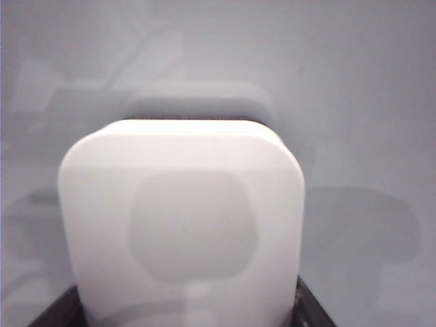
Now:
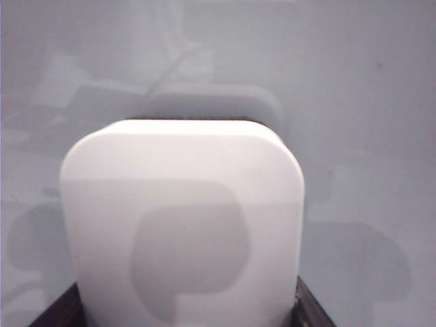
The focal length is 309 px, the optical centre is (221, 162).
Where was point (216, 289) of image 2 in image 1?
[171, 312]
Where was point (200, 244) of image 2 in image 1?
[146, 272]
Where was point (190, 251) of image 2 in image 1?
[137, 280]
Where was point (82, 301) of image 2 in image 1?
on the gripper
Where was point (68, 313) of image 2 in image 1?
on the gripper
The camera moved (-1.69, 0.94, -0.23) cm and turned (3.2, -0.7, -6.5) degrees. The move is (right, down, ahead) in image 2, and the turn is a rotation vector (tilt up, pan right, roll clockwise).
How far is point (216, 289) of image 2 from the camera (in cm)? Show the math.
Match in image 1: (171, 312)
Lens distortion: small
Without the rotation = (171, 312) rotated by (-3.2, 0.7, 6.5) degrees = (155, 327)
Disparity in x = 155 - 216 = -61 px
Pixels from centre = 155 - 221 = -66 px
Depth = (focal length × move right - pixels from centre × move ahead) / disparity = (309 × (-1.69) - (-66) × (-0.23)) / (-61) = (-522.21 - 15.18) / (-61) = -537.39 / (-61) = 8.8 cm
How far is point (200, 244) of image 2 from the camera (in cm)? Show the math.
Match in image 1: (146, 272)
Lens distortion: small
Without the rotation = (146, 272) rotated by (-3.2, 0.7, 6.5) degrees = (135, 282)
Disparity in x = 135 - 200 = -65 px
Pixels from centre = 135 - 221 = -86 px
Depth = (focal length × move right - pixels from centre × move ahead) / disparity = (309 × (-1.69) - (-86) × (-0.23)) / (-65) = (-522.21 - 19.78) / (-65) = -541.99 / (-65) = 8.3 cm
